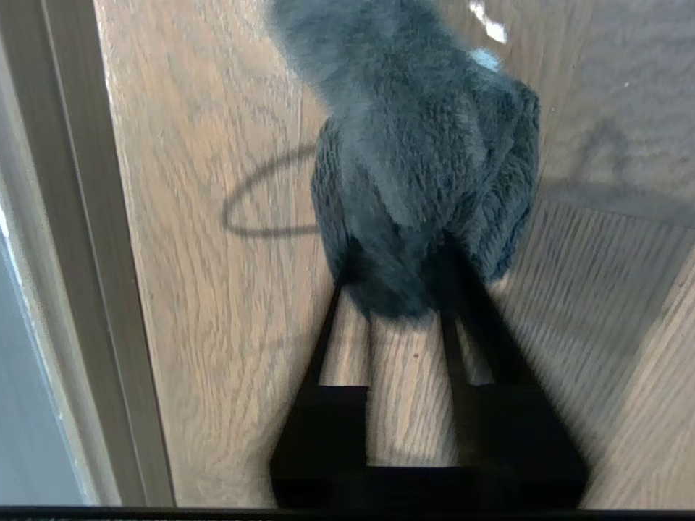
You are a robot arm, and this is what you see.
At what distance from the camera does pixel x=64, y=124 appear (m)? 0.247 m
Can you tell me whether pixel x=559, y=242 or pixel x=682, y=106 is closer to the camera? Pixel x=682, y=106
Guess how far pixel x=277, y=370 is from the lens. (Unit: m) 0.346 m
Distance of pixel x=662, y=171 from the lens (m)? 0.212 m
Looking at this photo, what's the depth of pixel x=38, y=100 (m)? 0.230 m
